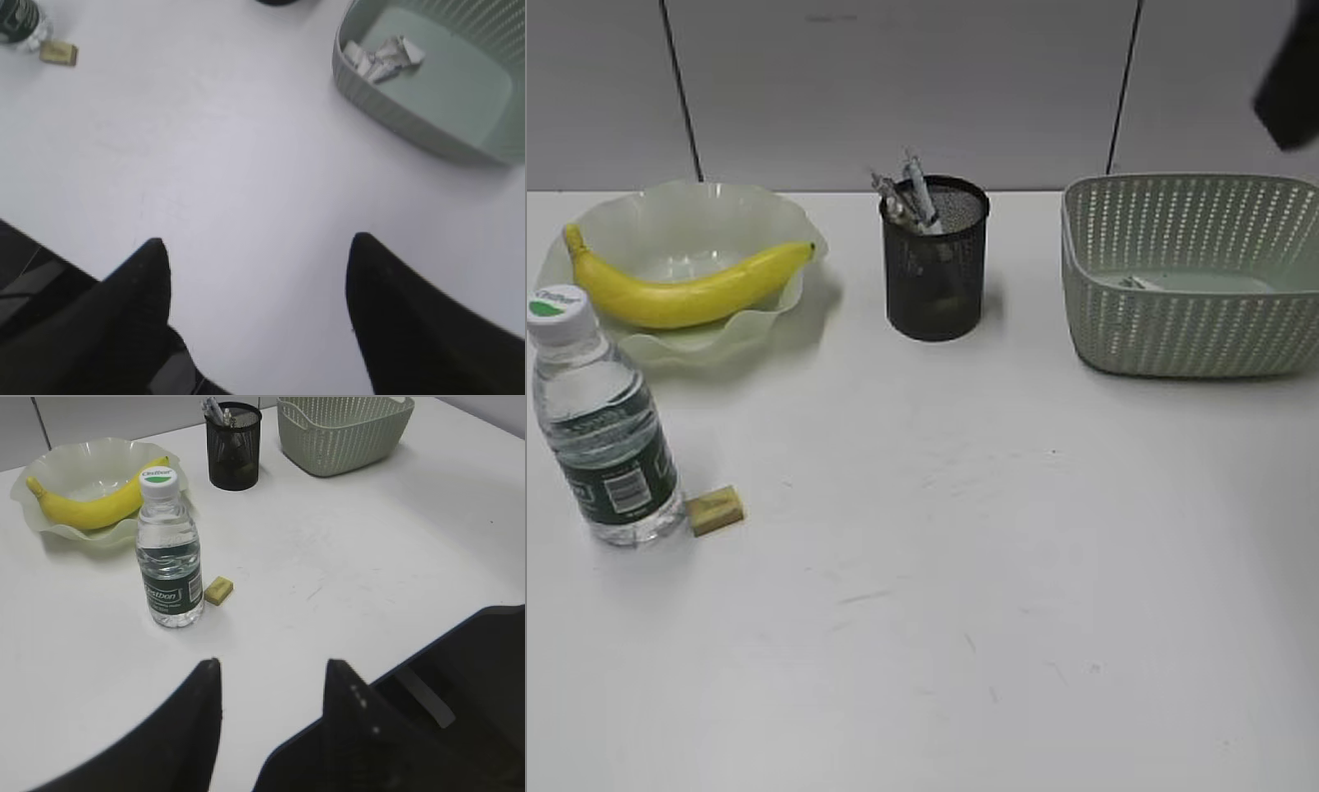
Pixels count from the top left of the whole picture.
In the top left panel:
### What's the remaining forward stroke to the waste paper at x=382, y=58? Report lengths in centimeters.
roughly 33 centimeters

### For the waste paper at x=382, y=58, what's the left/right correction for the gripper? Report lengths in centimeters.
13 centimeters to the right

